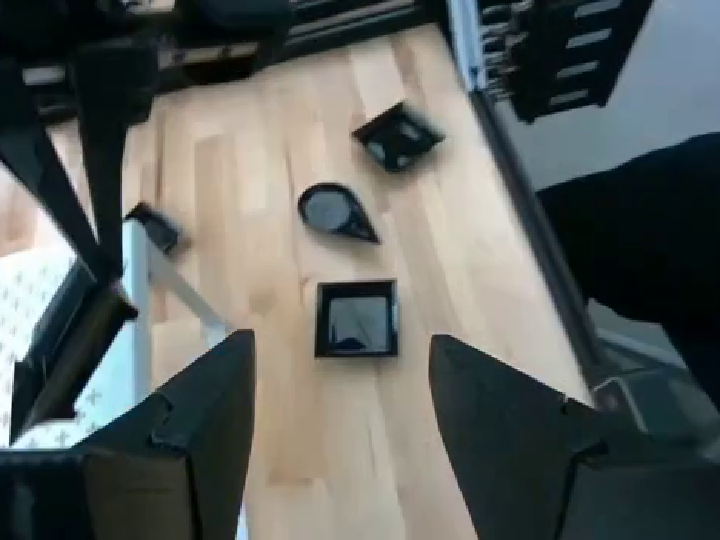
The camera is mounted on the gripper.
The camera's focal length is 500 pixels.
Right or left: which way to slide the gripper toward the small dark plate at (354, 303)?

Looks like right.

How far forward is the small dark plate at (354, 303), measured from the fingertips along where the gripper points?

Still 26.8 cm.

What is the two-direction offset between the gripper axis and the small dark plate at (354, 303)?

Move the gripper 3.0 cm to the right and 10.7 cm down.

